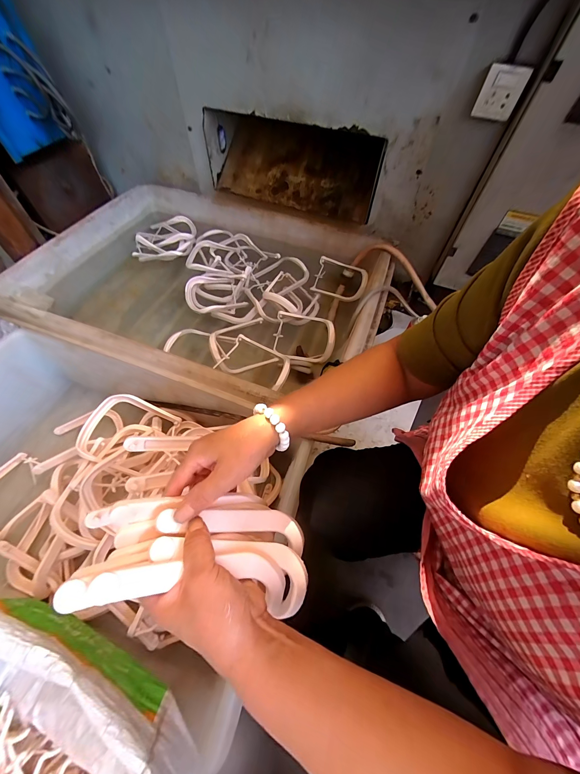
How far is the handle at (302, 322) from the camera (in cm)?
89.0
